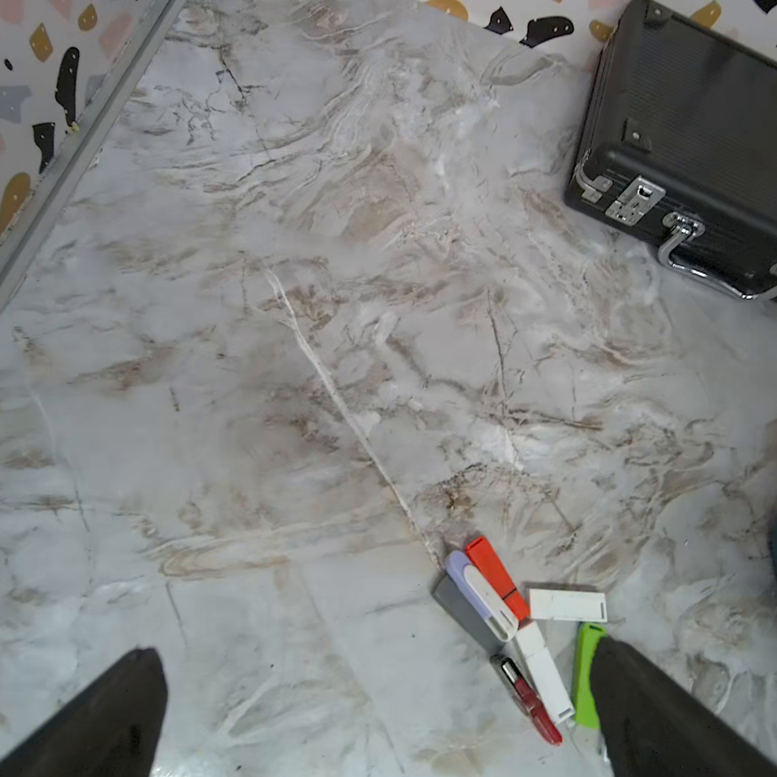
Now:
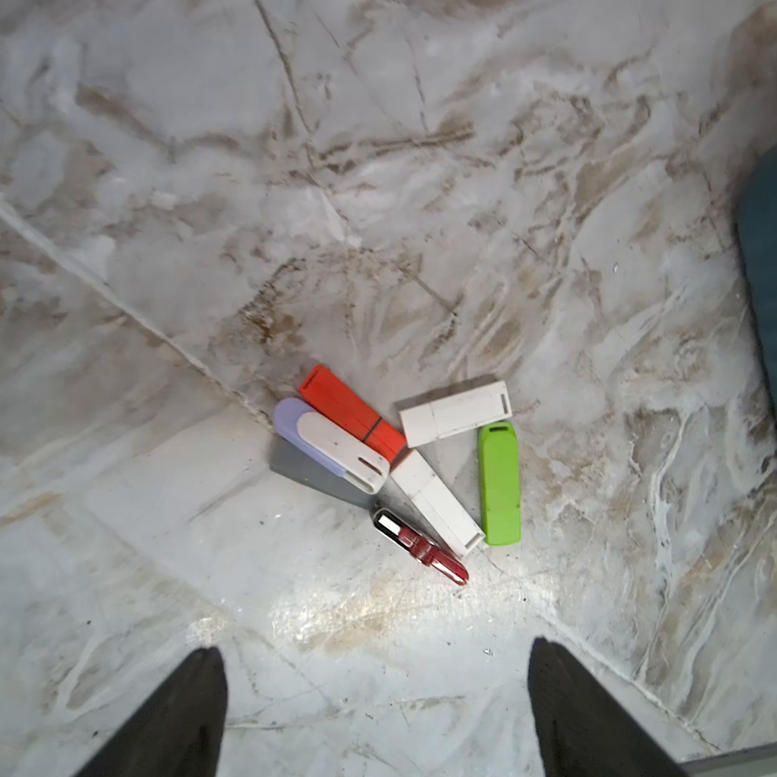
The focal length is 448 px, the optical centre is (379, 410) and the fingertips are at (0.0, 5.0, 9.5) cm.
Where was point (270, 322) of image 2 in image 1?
[456, 497]
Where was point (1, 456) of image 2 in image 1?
[266, 520]
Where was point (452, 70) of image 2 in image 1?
[594, 392]
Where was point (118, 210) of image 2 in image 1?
[388, 402]
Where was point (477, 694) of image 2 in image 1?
out of view
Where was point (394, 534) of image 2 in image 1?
[511, 681]
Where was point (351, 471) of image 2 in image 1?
[495, 618]
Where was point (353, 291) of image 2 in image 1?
[512, 496]
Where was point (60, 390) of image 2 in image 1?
[317, 492]
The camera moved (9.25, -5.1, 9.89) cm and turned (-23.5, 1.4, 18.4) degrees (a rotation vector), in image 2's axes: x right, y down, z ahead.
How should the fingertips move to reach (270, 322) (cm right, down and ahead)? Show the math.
In image 1: (456, 497)
Lens distortion: small
Corrected for the turn = (456, 497) rotated by (23.5, -1.4, -18.4) degrees = (440, 286)
Disparity in x = 440 − 270 = 170 px
Pixels from centre = 440 − 379 = 61 px
Depth = (focal length × move right − pixels from centre × move ahead) / disparity = (448 × 9.25 − 61 × 9.89) / 170 = (4144 − 603.29) / 170 = 3540.71 / 170 = 20.8 cm
Right of the camera ≈ -5.1 cm
Down from the camera ≈ -3.8 cm
From the fingertips = (right, down, depth) − fingertips = (-5.1, -3.8, 20.8) − (0.0, 5.0, 9.5) = (-5.1, -8.8, 11.3) cm
Would the fingertips close on that exact spot? no
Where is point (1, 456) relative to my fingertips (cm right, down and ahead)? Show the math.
In image 1: (266, 520)
Lens distortion: small
Corrected for the turn = (266, 520) rotated by (23.5, -1.4, -18.4) degrees = (268, 368)
Disparity in x = 268 − 1 = 267 px
Pixels from centre = 268 − 379 = -111 px
Depth = (focal length × move right − pixels from centre × move ahead) / disparity = (448 × 9.25 − (-111) × 9.89) / 267 = (4144 − (-1097.79)) / 267 = 5241.79 / 267 = 19.6 cm
Right of the camera = (x − centre x) × depth / focal length = (1 − 379) × 19.6 / 448 = -16.5 cm
Down from the camera = (y − centre y) × depth / focal length = (456 − 410) × 19.6 / 448 = 2.0 cm
From the fingertips = (right, down, depth) − fingertips = (-16.5, 2.0, 19.6) − (0.0, 5.0, 9.5) = (-16.5, -3.0, 10.1) cm
Would the fingertips close on that exact spot? no
